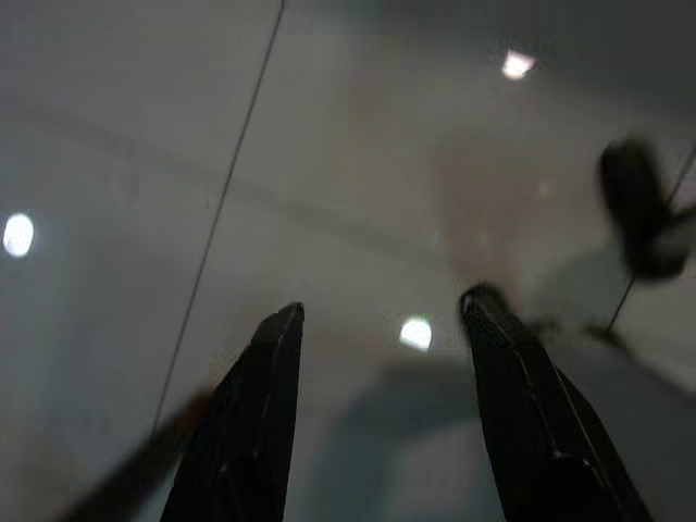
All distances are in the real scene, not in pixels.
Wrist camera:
[INFO] distance pixel (227,382) to pixel (156,375): 32.6 in
[INFO] pixel (156,375) distance from lens: 32.0 in
[INFO] depth to pixel (202,214): 29.5 in
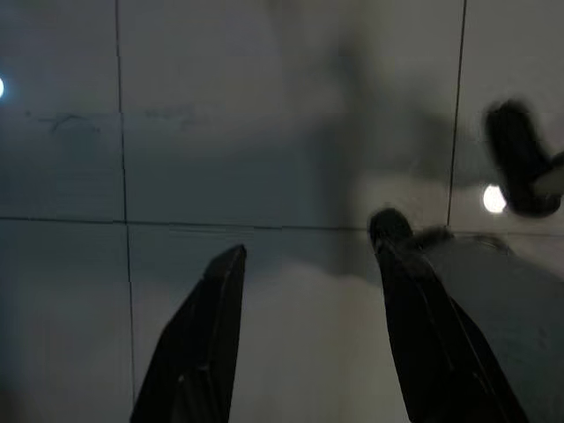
[INFO] distance pixel (489,103) to pixel (419,313): 25.1 in
[INFO] pixel (122,132) distance from lens: 28.5 in
[INFO] depth to pixel (460,47): 23.6 in
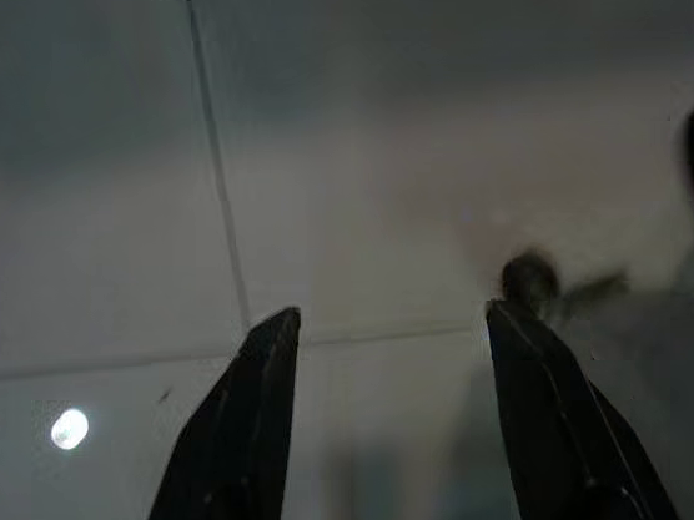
[INFO] distance pixel (554,427) to pixel (257,454): 1.8 in
[INFO] pixel (257,454) distance from lens: 3.1 in
[INFO] depth to pixel (245,476): 2.9 in
